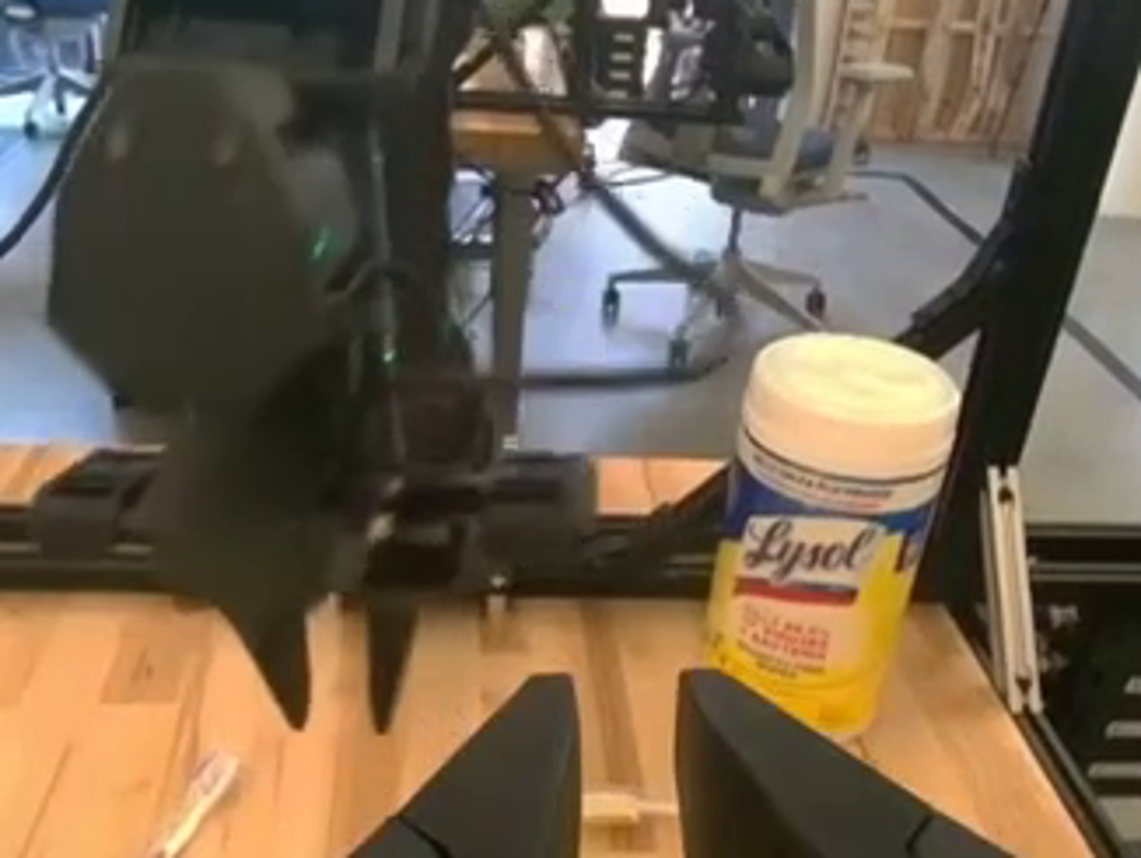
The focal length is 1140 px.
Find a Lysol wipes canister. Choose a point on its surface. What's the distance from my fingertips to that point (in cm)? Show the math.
Where the fingertips would meet: at (637, 702), depth ~ 11.0 cm
Lysol wipes canister: at (848, 400), depth ~ 55.6 cm
Ahead = object depth - fingertip depth = 55.6 - 11.0 = 44.6 cm
Right of the fingertips ~ 14.5 cm
Down from the fingertips ~ -7.0 cm
Total distance = sqrt(ahead**2 + right**2 + down**2) = sqrt(44.6**2 + 14.5**2 + (-7.0)**2) = 47.4 cm
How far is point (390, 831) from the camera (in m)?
0.072
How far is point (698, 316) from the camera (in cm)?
340.3
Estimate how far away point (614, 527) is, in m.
0.798
